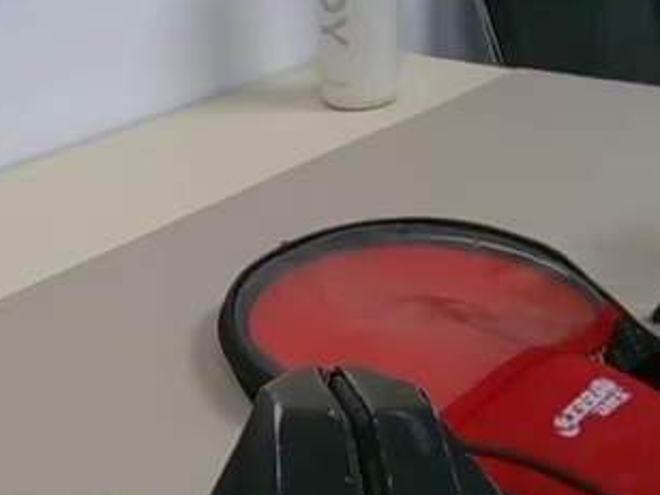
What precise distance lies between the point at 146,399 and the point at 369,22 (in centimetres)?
50.3

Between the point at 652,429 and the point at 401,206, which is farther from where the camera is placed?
the point at 401,206

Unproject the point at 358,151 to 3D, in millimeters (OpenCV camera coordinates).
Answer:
(22, -76, 700)

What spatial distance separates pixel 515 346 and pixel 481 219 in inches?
6.68

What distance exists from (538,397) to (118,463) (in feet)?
0.578

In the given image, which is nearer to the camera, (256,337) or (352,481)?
(352,481)

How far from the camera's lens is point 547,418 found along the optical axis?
1.094 feet

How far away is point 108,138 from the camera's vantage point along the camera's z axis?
79.0 cm

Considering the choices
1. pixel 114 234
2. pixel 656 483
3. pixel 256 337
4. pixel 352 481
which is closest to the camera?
pixel 352 481

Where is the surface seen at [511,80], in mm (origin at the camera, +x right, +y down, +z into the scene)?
(175, -162, 865)

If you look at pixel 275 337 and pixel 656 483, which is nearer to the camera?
pixel 656 483

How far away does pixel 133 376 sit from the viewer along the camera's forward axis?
414 millimetres

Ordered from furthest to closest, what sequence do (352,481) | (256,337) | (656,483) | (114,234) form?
(114,234) > (256,337) > (656,483) > (352,481)

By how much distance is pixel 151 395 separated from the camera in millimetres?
397

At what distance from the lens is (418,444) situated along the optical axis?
2.91 inches

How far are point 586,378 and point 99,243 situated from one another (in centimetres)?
34.6

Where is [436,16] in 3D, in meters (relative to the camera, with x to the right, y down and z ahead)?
(0.134, -0.296, 1.136)

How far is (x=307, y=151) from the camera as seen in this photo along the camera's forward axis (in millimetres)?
712

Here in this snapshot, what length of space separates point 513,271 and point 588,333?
80 mm

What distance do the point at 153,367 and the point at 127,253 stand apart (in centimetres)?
14.8

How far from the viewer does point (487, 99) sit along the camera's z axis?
2.656ft

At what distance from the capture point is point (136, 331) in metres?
0.455

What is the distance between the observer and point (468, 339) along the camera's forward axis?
1.358ft
